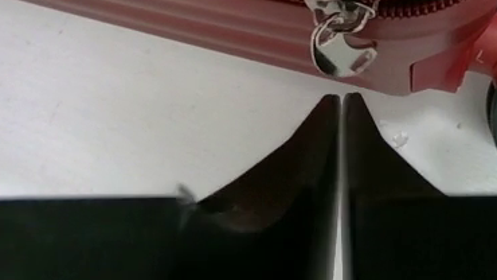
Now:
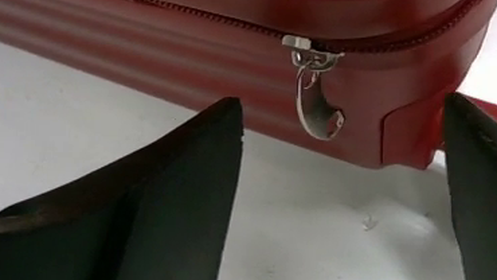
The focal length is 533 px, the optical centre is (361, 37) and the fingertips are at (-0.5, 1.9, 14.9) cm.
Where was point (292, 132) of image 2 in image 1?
[311, 68]
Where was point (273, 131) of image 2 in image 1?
[291, 66]
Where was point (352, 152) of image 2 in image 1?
[379, 84]
